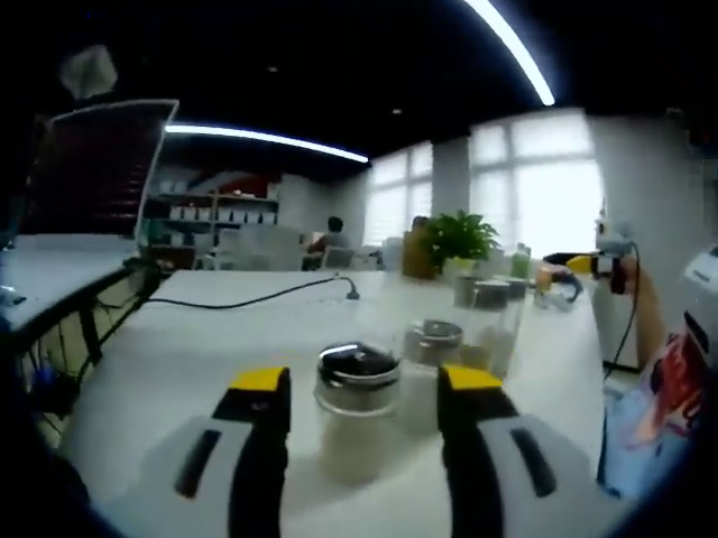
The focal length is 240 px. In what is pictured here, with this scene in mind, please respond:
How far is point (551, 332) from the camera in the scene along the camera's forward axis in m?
0.382

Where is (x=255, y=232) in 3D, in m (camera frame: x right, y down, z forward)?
(-0.754, -0.228, 1.467)

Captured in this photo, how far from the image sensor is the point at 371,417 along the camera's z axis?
0.100m

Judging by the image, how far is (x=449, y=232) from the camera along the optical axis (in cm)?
103.8

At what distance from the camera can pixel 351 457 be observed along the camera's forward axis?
115mm

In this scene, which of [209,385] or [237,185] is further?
[237,185]

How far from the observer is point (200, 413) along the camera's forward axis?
13.1cm

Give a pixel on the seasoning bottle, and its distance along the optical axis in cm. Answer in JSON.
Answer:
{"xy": [357, 409], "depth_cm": 9.7}

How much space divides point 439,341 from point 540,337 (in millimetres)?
371

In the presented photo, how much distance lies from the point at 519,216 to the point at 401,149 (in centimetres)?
252.9

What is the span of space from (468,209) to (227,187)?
15.528 feet

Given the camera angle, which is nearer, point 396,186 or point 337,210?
point 396,186

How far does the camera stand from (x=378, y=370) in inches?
4.08

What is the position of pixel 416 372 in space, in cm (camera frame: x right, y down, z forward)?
(3.8, 7.8, 15.6)

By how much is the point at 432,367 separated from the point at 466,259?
3.128 ft

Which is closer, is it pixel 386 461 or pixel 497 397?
pixel 497 397

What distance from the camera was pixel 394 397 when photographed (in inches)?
4.16

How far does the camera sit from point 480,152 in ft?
8.405

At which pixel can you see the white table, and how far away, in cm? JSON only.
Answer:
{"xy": [201, 348], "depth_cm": 24.4}
